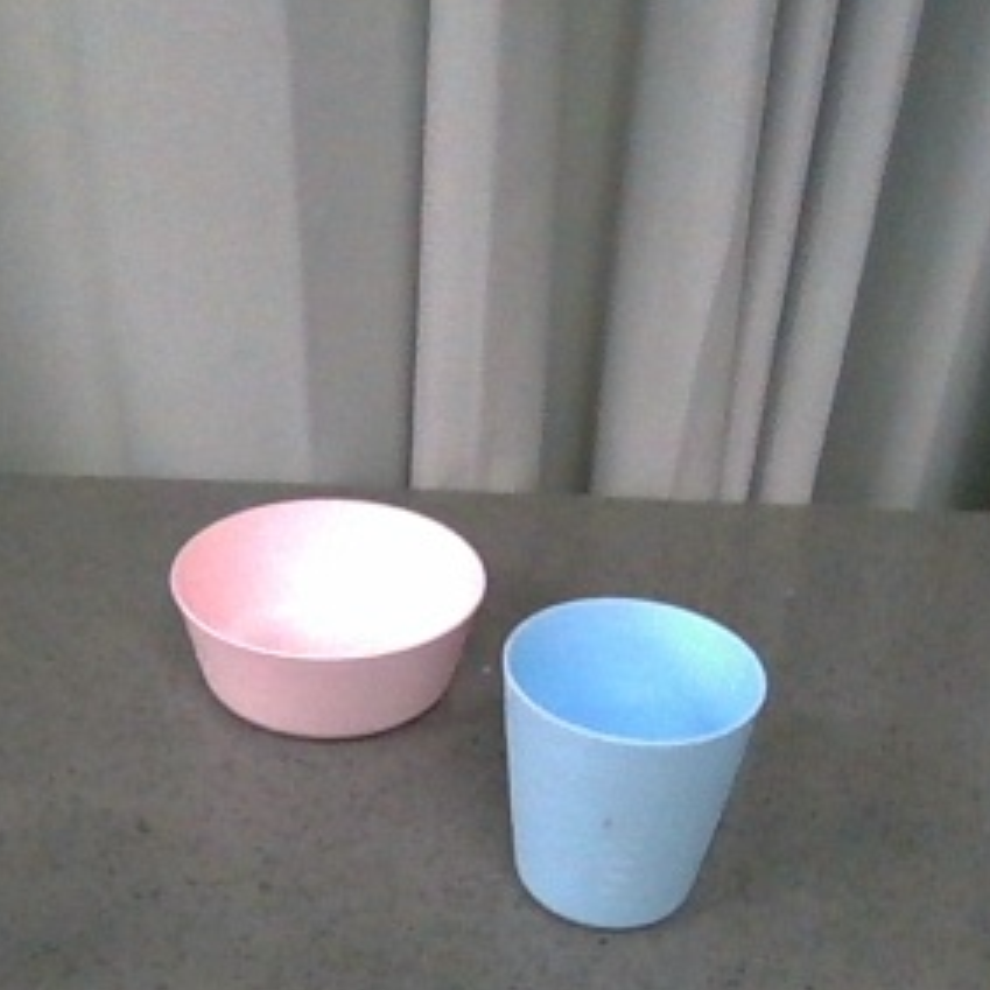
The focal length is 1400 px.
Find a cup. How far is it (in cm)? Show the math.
Pixel: (631, 697)
Edges: (634, 599), (634, 925)
Size in pixels = 925 - 599 = 326 px
Real size ≈ 10.3 cm
Distance from the camera = focal length × real size / size in pixels = 1400 × 10.3 / 326 = 44.2 cm
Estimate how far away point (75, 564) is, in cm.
64.0
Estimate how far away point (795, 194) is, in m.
0.587
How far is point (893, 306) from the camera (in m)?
0.645
